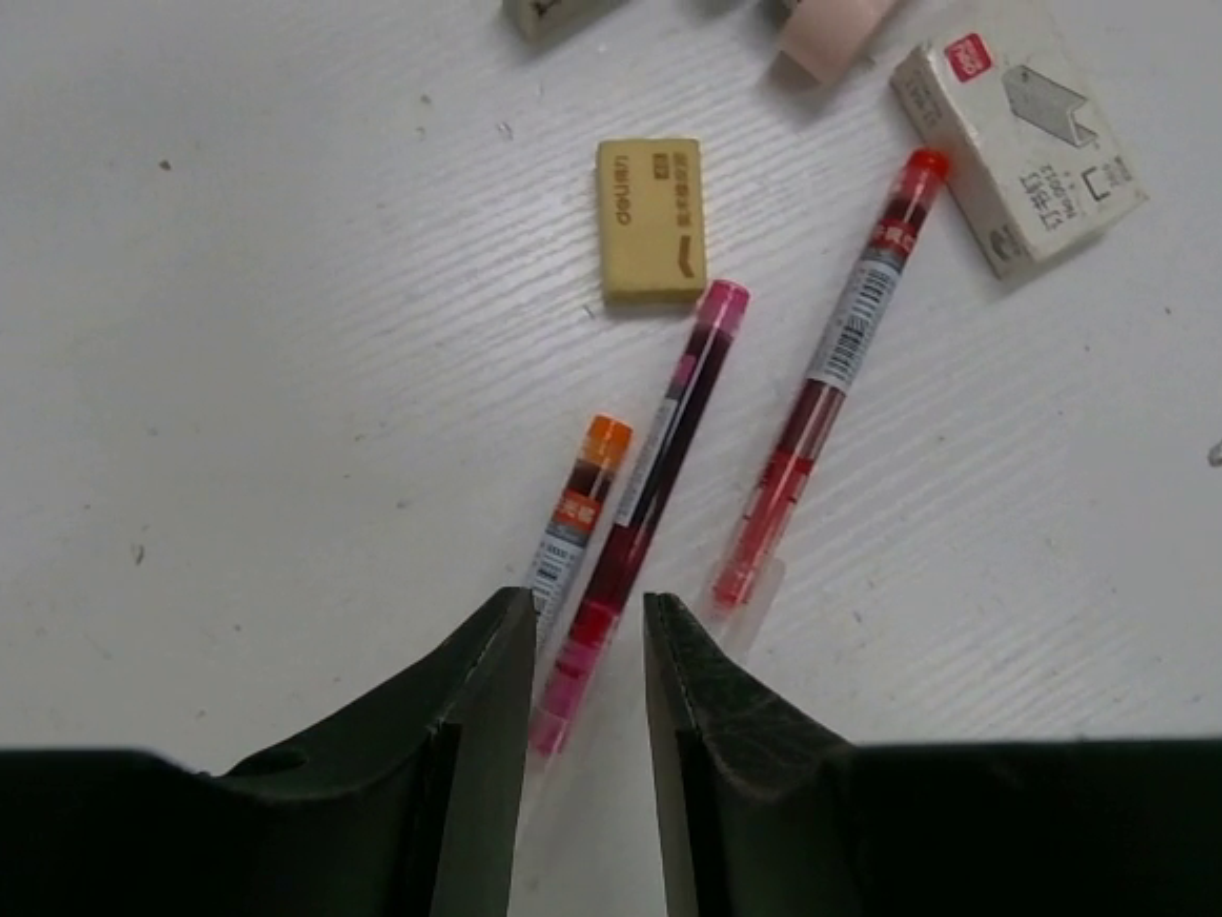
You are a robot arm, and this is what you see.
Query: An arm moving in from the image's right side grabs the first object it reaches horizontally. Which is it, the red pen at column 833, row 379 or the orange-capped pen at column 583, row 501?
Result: The red pen.
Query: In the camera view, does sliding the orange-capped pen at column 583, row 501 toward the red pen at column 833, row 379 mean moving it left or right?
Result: Right.
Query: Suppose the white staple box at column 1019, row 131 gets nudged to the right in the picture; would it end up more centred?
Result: No.
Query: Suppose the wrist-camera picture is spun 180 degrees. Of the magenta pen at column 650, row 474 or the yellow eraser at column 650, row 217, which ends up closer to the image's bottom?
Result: The yellow eraser.
